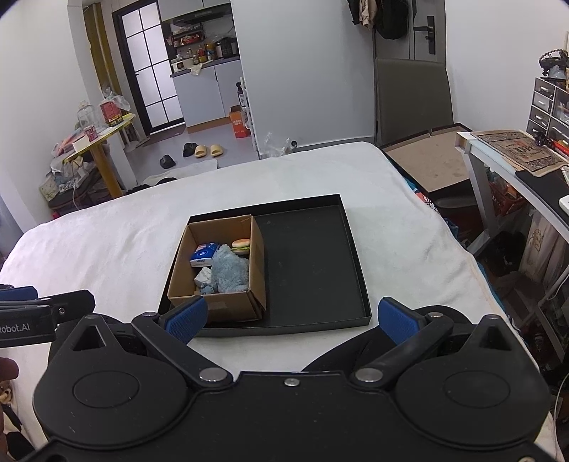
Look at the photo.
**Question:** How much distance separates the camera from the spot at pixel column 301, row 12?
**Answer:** Approximately 114.3 cm.

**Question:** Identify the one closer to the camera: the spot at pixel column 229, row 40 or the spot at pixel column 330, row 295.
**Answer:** The spot at pixel column 330, row 295, I think.

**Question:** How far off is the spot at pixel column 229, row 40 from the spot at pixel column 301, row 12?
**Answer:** Roughly 136.9 cm.

